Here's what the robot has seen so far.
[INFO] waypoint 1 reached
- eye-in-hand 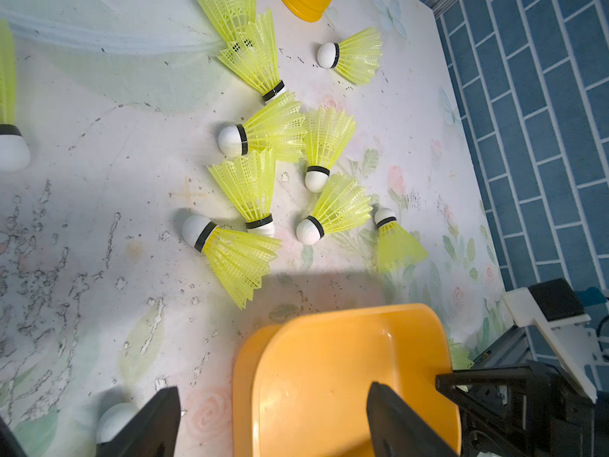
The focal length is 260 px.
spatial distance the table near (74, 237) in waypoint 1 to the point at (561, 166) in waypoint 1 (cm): 77
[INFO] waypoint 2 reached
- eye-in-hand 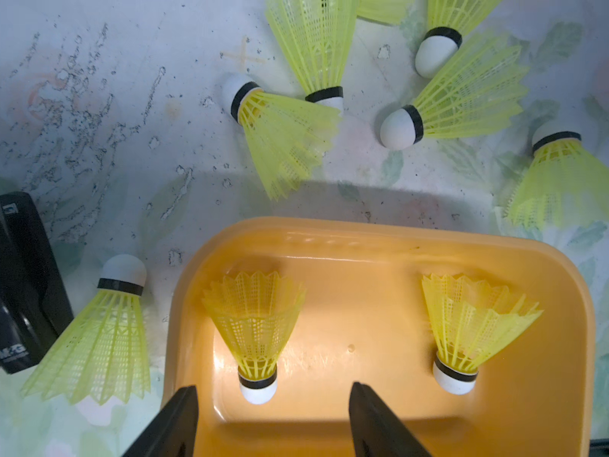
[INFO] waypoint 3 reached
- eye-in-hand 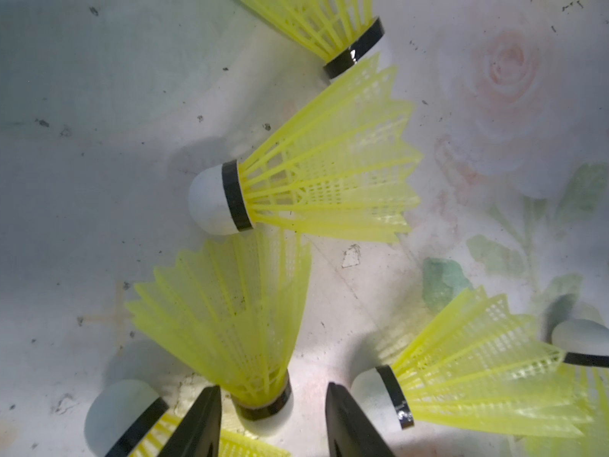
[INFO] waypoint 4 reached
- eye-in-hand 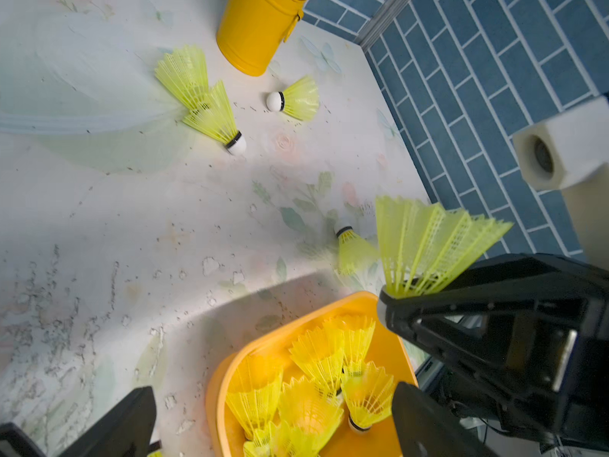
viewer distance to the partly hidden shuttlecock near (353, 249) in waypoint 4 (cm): 39
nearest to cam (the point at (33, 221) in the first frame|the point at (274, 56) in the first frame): point at (33, 221) in the first frame
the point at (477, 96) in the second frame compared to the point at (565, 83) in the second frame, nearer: point at (477, 96) in the second frame
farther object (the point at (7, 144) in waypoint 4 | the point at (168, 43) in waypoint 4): point at (168, 43) in waypoint 4
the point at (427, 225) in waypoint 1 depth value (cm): 46
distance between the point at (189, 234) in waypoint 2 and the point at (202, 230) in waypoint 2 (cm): 1
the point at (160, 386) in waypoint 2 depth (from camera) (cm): 17
